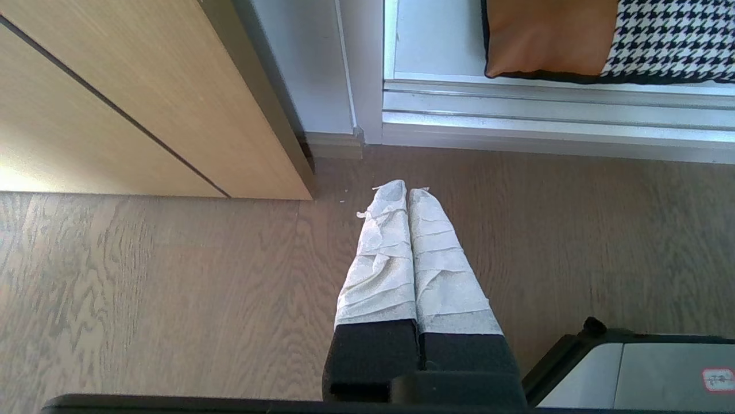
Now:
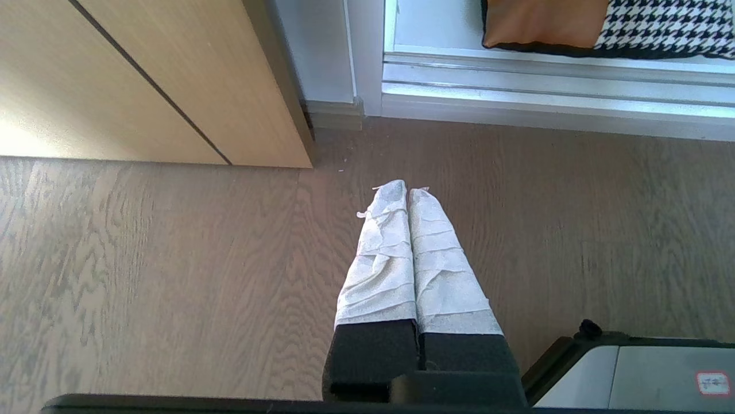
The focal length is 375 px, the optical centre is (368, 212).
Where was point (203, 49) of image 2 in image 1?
[196, 104]
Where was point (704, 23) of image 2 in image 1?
[715, 49]
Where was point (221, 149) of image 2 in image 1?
[218, 184]
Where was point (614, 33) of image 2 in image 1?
[621, 61]
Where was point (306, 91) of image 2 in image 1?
[304, 123]
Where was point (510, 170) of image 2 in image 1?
[515, 198]
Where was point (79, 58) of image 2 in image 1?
[69, 112]
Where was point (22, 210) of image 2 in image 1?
[20, 246]
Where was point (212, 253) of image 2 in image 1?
[211, 289]
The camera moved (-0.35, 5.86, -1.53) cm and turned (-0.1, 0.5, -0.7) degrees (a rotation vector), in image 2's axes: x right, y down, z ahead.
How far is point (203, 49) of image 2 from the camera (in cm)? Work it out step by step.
Match in image 1: (196, 104)
Lens distortion: small
With the camera's turn undone = (196, 104) rotated by (0.1, -0.5, 0.7) degrees = (193, 101)
Shift in y = 101 - 49 = 52 px
Pixels from centre = 101 - 212 = -111 px
Depth = (focal length * move down - pixels from centre * move ahead) / shift = (375 * 5.86 - (-111) * (-1.53)) / 52 = (2197.5 - 169.83) / 52 = 2027.67 / 52 = 39.0 cm
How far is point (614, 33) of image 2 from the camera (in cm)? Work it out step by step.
Match in image 1: (621, 61)
Lens distortion: small
With the camera's turn undone = (621, 61) rotated by (0.1, -0.5, 0.7) degrees = (618, 64)
Shift in y = 64 - 33 = 31 px
Pixels from centre = 64 - 212 = -148 px
Depth = (focal length * move down - pixels from centre * move ahead) / shift = (375 * 5.86 - (-148) * (-1.53)) / 31 = (2197.5 - 226.44) / 31 = 1971.06 / 31 = 63.6 cm
